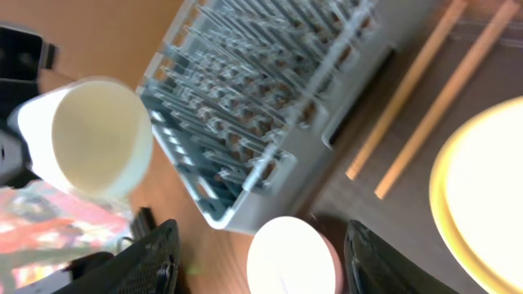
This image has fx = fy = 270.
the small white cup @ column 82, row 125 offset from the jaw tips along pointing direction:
0.074 meters.
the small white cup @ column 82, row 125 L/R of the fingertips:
Left.
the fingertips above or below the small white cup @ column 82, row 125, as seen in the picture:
Below.
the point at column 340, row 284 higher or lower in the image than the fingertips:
Lower.
